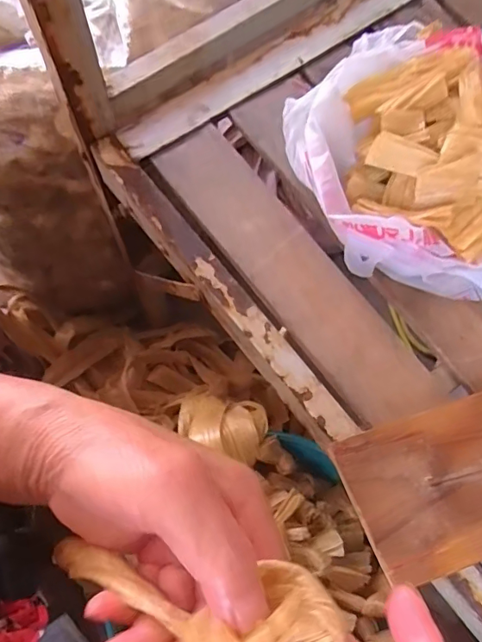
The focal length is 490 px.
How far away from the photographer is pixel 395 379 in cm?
33.0

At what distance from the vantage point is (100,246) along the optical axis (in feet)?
1.999

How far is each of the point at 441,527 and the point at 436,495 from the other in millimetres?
21

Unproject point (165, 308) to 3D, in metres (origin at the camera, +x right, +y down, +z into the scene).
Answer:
(-0.105, -0.007, 0.714)

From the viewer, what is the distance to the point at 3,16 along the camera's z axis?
50.9cm

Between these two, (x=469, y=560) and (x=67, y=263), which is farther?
(x=67, y=263)

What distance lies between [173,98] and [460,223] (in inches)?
9.71

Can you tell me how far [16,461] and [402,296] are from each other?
11.13 inches

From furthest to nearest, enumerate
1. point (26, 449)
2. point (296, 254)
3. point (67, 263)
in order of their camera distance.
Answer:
point (67, 263) → point (296, 254) → point (26, 449)

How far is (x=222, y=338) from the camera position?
0.728 meters

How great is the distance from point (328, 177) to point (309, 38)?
6.89 inches

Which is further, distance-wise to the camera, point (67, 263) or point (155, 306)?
point (155, 306)

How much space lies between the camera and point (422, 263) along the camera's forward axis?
1.113 ft

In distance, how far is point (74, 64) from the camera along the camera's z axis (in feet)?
1.246

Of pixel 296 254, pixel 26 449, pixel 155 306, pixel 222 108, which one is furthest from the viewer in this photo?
pixel 155 306

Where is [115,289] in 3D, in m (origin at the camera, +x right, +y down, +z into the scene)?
(-0.163, -0.029, 0.676)

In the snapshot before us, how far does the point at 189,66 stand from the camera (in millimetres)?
449

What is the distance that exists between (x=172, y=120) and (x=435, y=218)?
0.729 feet

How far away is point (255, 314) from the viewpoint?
0.361 meters

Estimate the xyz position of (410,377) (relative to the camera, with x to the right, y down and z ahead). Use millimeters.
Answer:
(117, 42, 335)

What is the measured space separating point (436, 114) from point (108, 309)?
477 millimetres

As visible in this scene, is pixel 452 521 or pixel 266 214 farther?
pixel 266 214

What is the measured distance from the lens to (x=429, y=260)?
0.337 metres
